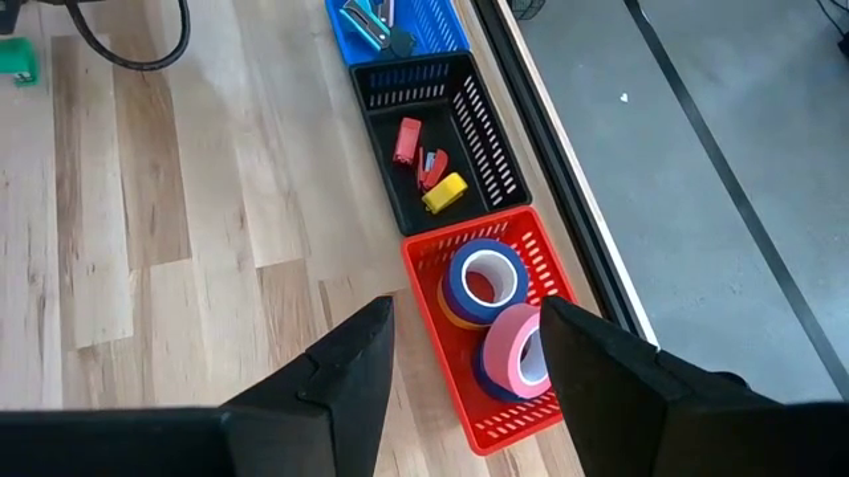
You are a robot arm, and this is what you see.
On the screen, which way vertically is the red basket at (499, 423) from the blue roll at (484, 257)? Up or down?
A: down B: up
A
What 3D move in camera directions (left/right, up/down, forward/back) takes the blue roll at (484, 257) to the position of the pink roll at (518, 371)?
A: 2 cm to the right, 7 cm down, 4 cm back B: 2 cm to the right, 7 cm up, 4 cm back
A
The pink roll at (518, 371) needs to end up where the black basket at (426, 88) is; how far left/right, up/down and forward/back should it go by the camera's axes?
A: 6 cm to the right, 23 cm down, 12 cm forward B: 6 cm to the left, 23 cm down, 12 cm forward C: 6 cm to the left, 23 cm up, 12 cm forward D: 6 cm to the right, 23 cm up, 12 cm forward
C
